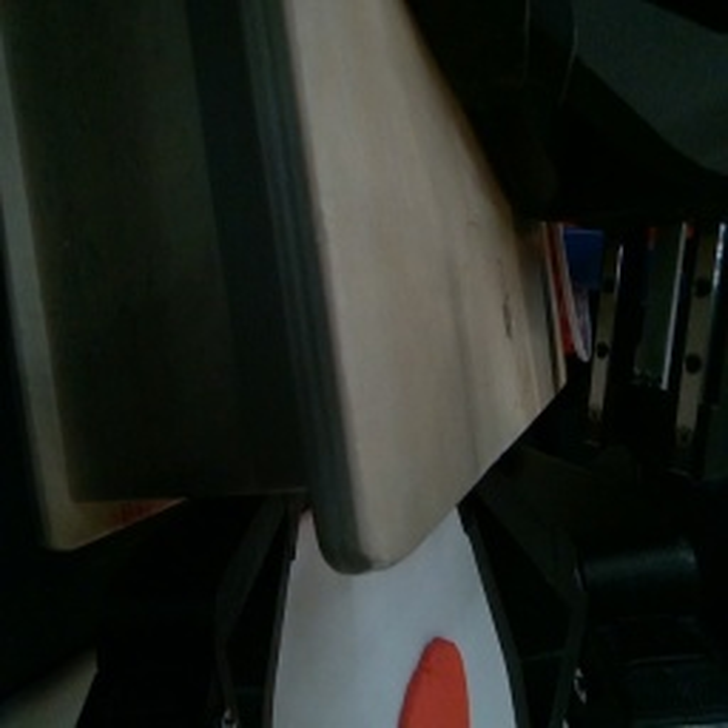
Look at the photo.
Please verify whether the lens is less than 40 mm from the spot at pixel (652,547). Format: JSON
Answer:
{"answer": false}
What depth does the camera see the spot at pixel (231,695) at? Report lengths in millimetres. Format: JSON
Answer:
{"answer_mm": 76}
Find the depth of the spot at pixel (245,285). Report lengths in millimetres. Format: JSON
Answer:
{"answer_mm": 62}
From the camera's point of view, is the spot at pixel (570,632) more than 200 mm away? Format: JSON
Answer:
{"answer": false}
Please report the distance between the lens and the spot at pixel (271,652). Report lengths in millimetres. Format: JSON
Answer:
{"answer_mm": 103}
what is distance between the spot at pixel (507,649) and the spot at pixel (231,695)
Report lengths in millimetres. Format: JSON
Answer:
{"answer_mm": 64}
Which object, the spot at pixel (669,689) or the spot at pixel (507,649), has more distance to the camera? Format: JSON
Answer:
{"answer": "spot at pixel (507,649)"}
